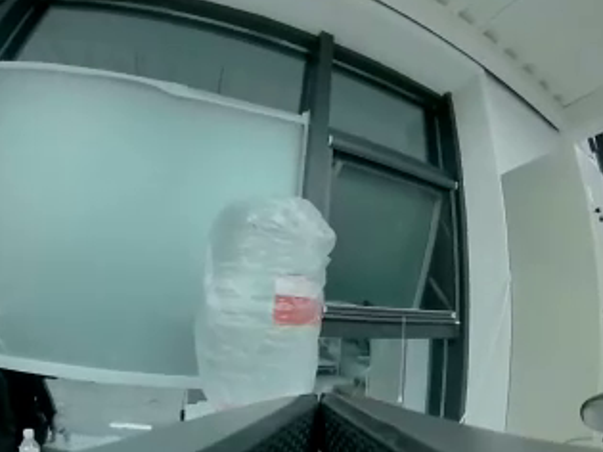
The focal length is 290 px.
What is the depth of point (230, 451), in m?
0.068
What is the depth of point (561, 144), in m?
1.958
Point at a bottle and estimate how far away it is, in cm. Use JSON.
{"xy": [267, 315], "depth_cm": 51.3}
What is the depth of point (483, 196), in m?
1.423
